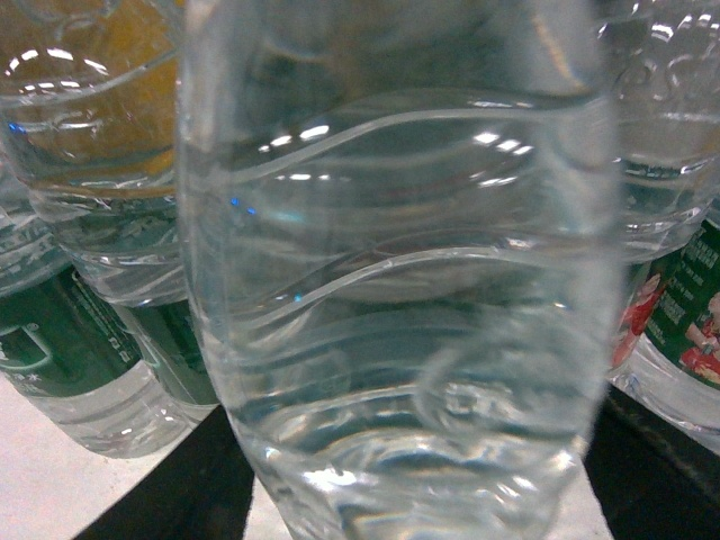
* **z offset the spot at pixel [133, 279] from the spot at pixel [223, 497] (m):** 0.051
* **farther object (the spot at pixel [682, 467] | the spot at pixel [150, 442]):** spot at pixel [150, 442]
* **the spot at pixel [155, 314] camera distance (m):** 0.134
